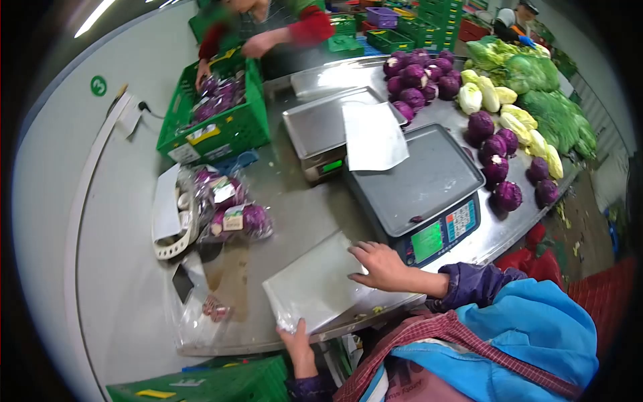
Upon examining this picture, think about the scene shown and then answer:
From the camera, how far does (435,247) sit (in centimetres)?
47.3

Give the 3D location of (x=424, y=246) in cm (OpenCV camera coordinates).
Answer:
(23.9, 10.1, 46.6)

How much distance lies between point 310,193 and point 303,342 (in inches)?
16.16

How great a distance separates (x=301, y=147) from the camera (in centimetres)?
54.6

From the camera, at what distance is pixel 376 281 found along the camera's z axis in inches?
13.27

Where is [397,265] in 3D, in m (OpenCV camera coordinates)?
(0.121, 0.104, 0.336)

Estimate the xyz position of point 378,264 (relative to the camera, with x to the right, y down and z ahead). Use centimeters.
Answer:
(8.8, 10.2, 34.0)

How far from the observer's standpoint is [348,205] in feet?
1.935

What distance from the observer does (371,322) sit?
0.443m

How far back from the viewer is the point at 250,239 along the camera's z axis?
0.525 metres

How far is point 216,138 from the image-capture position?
0.605 metres

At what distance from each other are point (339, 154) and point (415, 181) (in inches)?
9.02

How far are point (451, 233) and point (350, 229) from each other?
276mm

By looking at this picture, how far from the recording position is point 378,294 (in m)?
0.475

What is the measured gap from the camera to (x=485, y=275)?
0.252m

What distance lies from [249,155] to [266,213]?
0.803 ft

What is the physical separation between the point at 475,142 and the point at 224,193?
91.9cm
